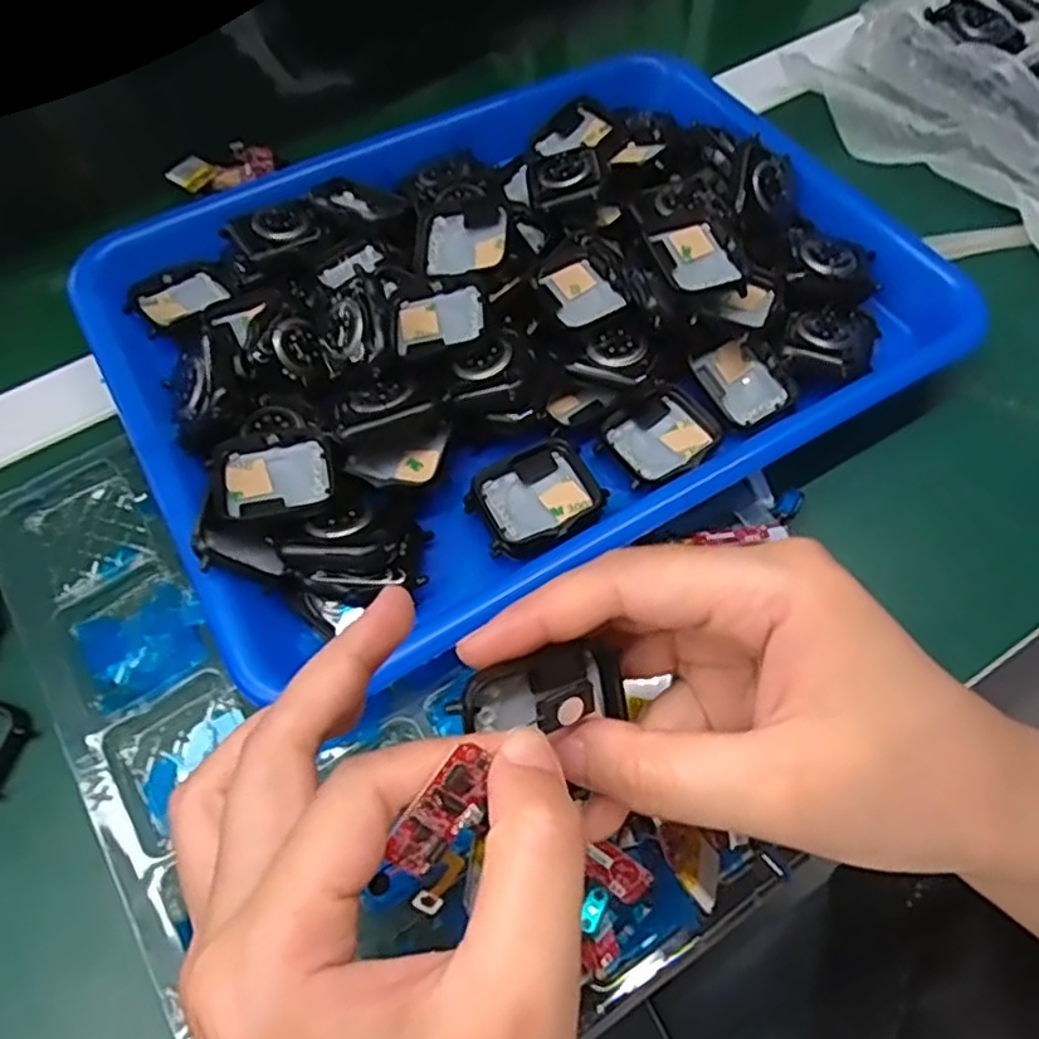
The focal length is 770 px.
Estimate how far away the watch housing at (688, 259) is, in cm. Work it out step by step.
Edge pixels: (691, 215), (722, 289)
Real size ≈ 3.3 cm
Apparent size = √((722 - 691)² + (289 - 215)²) = 80 px
Depth = focal length · real size / apparent size = 770 · 3.3 / 80 = 31.8 cm
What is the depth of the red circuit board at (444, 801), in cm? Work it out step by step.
Edge pixels: (491, 755), (397, 870)
Real size ≈ 3.1 cm
Apparent size = √((491 - 397)² + (870 - 755)²) = 149 px
Depth = focal length · real size / apparent size = 770 · 3.1 / 149 = 16.0 cm
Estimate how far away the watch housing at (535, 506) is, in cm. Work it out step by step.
Edge pixels: (492, 549), (601, 488)
Real size ≈ 4.7 cm
Apparent size = √((601 - 492)² + (549 - 488)²) = 125 px
Depth = focal length · real size / apparent size = 770 · 4.7 / 125 = 29.0 cm
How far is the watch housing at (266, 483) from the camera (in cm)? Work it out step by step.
Edge pixels: (211, 478), (337, 478)
Real size ≈ 4.5 cm
Apparent size = 337 - 211 = 126 px
Depth = focal length · real size / apparent size = 770 · 4.5 / 126 = 27.5 cm
